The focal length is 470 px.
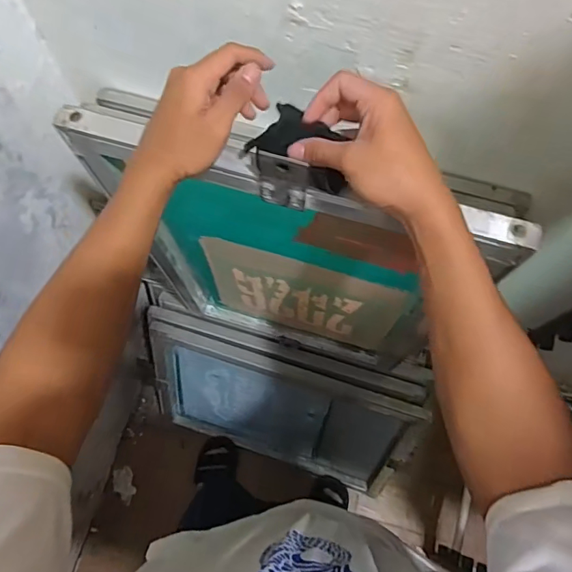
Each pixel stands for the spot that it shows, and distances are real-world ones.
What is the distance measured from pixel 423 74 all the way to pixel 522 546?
0.482 m

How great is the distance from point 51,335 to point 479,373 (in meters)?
0.314

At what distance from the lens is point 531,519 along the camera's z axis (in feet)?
0.988

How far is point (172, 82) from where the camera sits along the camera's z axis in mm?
395

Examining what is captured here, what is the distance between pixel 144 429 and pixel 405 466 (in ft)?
2.560

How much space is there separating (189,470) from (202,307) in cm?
62.9

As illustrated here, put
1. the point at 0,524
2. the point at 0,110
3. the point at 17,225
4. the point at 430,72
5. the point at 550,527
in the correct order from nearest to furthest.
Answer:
the point at 0,524 < the point at 550,527 < the point at 430,72 < the point at 0,110 < the point at 17,225

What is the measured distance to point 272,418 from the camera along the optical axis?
49.92 inches

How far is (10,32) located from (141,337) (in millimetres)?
855

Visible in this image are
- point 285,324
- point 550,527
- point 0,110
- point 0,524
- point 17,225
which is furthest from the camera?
point 285,324

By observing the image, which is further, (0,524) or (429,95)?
(429,95)

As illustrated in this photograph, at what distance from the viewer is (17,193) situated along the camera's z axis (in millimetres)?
716

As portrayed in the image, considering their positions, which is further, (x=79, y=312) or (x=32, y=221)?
(x=32, y=221)

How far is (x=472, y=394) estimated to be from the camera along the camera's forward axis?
0.346 metres

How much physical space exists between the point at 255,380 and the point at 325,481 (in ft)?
1.407

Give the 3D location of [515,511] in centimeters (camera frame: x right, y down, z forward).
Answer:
(15.6, 15.3, 31.7)

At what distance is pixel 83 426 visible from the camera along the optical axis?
1.153 feet

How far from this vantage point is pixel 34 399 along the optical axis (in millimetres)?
330

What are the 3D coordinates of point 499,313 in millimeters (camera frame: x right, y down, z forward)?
(154, 20, 338)

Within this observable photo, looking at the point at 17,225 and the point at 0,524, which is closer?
the point at 0,524

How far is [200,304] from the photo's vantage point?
3.363 ft

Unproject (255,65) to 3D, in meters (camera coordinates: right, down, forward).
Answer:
(-0.026, -0.184, 0.391)

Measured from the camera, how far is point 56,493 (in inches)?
11.55
